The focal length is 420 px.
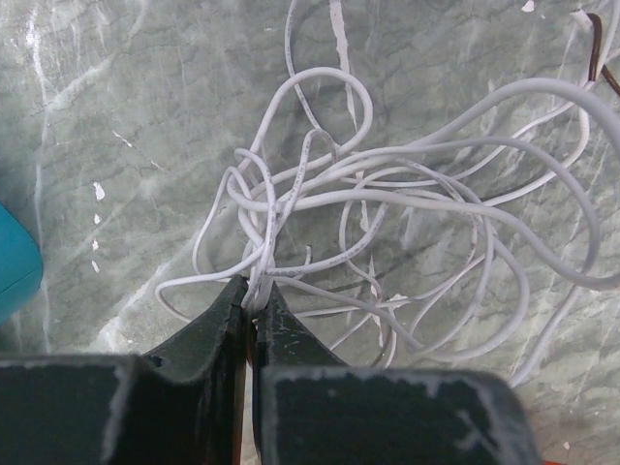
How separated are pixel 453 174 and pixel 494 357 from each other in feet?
0.285

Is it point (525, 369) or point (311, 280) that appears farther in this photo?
point (525, 369)

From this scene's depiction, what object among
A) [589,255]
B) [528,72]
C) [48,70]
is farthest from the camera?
[589,255]

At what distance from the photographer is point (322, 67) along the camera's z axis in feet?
0.506

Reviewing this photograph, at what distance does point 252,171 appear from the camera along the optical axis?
0.160 meters

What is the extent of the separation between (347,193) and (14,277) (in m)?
0.123

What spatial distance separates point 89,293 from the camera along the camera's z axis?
0.163 metres

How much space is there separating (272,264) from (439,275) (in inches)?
2.96

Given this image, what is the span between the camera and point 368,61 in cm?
15.6

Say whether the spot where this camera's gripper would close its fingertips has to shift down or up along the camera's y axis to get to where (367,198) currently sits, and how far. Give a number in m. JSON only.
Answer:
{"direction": "up", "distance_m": 0.031}

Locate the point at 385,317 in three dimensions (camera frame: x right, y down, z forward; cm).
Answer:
(3.2, 3.6, 18.2)

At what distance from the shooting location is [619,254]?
0.621 feet

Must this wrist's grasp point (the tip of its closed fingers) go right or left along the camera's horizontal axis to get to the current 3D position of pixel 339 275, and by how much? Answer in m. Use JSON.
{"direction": "right", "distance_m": 0.031}

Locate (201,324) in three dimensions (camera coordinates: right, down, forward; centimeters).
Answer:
(-2.5, 2.1, 9.6)

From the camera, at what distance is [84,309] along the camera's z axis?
165mm

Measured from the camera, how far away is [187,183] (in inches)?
6.22

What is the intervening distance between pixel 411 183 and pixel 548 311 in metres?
0.087

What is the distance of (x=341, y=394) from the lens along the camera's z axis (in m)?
0.033

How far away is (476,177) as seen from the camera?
0.172 m

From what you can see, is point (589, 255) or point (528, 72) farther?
point (589, 255)

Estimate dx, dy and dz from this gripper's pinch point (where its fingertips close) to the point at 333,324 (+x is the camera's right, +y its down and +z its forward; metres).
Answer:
(0.029, 0.021, 0.032)

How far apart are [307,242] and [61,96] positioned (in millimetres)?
107

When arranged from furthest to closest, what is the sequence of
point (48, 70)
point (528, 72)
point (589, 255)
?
point (589, 255), point (528, 72), point (48, 70)

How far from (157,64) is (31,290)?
0.326 feet

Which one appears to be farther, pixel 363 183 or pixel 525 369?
pixel 525 369

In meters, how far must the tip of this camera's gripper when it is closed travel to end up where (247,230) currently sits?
0.022

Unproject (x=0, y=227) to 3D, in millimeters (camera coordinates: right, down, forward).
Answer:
(-112, -2, 141)
